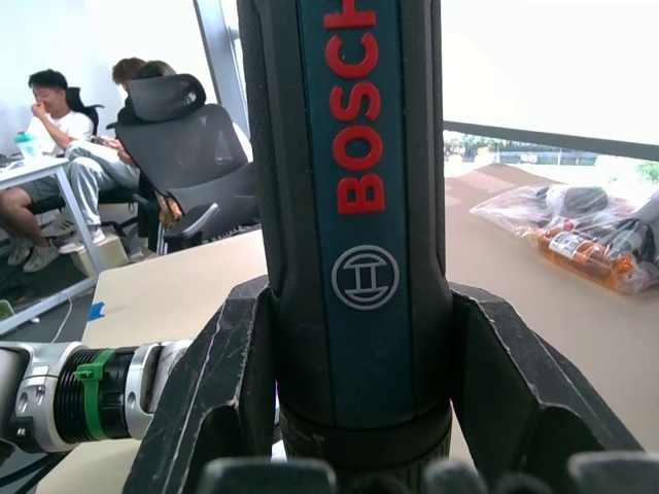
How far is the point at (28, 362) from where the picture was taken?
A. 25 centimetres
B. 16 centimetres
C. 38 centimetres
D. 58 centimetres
A
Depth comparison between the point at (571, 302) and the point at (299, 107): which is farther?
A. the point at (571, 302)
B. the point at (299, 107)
A
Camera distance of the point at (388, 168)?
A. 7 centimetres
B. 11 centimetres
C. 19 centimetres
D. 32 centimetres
A
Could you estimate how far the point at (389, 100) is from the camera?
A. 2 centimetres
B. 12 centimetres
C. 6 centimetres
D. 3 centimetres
C
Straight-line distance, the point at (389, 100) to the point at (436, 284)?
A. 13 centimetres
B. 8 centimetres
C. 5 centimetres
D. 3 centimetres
D
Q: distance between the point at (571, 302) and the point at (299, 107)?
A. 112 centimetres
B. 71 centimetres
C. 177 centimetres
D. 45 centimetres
D
